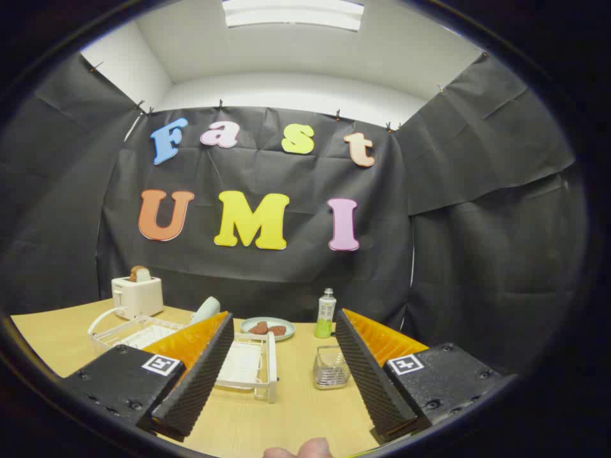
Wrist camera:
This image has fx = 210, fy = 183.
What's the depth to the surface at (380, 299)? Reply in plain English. Its depth is about 101.0 centimeters.
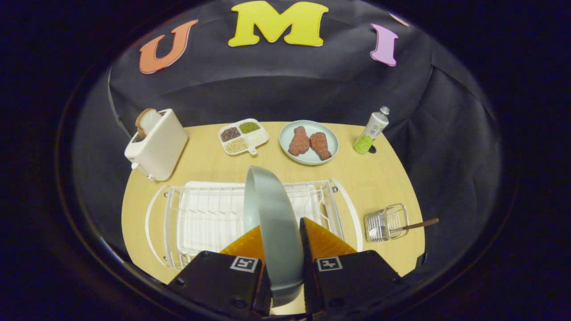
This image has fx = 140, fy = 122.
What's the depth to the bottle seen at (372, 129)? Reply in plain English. Its depth is about 39.9 centimeters.
